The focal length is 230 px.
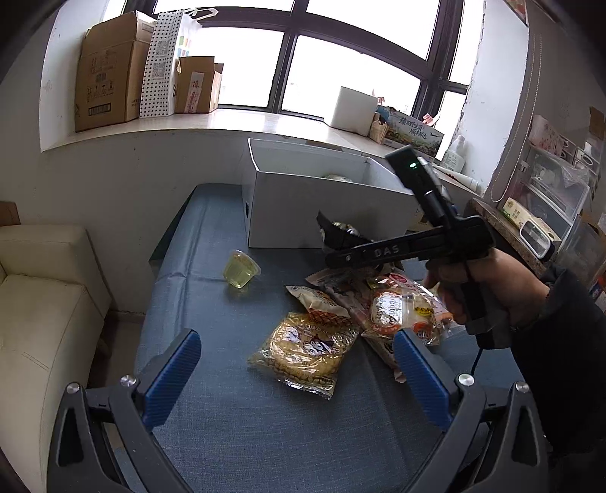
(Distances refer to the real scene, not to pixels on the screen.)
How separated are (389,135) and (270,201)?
2.395ft

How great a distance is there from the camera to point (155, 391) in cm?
6.2

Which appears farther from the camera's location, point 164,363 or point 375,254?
point 375,254

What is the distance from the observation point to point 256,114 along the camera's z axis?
72.6 cm

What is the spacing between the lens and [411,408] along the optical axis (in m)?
0.198

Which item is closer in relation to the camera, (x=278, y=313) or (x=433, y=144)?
(x=278, y=313)

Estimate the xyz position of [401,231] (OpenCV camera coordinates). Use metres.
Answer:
(0.192, -0.059, 0.403)

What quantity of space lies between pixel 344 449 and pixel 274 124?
701 mm

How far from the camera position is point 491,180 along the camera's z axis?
599mm

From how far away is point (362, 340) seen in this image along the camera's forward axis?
0.260 m

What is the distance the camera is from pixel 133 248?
1.840 ft

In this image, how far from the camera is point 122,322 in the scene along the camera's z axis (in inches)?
29.31

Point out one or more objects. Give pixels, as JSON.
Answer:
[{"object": "dark sleeve", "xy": [560, 341]}]

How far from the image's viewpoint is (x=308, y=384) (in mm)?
189

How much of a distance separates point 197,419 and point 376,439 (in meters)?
0.168

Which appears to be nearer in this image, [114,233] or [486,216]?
[114,233]

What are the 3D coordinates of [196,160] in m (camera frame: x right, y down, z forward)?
(-0.231, -0.229, 0.451)

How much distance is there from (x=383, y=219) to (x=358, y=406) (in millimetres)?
293
